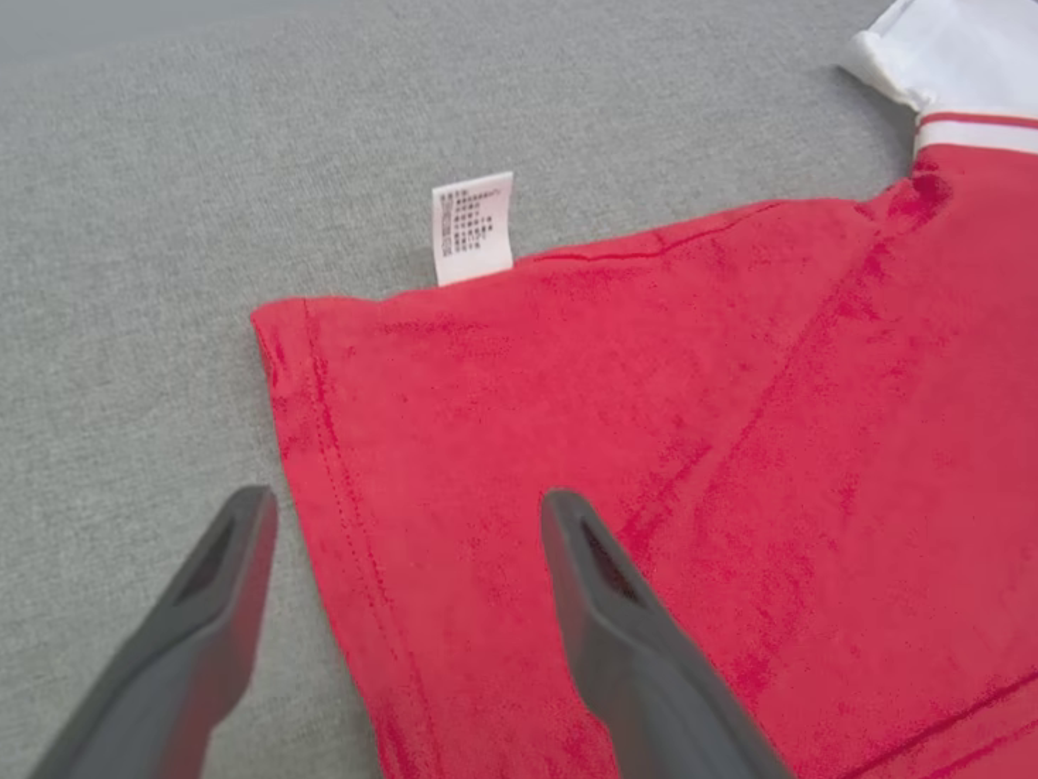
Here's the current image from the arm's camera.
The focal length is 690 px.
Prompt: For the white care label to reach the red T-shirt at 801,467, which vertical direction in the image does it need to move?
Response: down

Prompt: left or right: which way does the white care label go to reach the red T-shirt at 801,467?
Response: right

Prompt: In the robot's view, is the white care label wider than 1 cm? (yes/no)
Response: yes

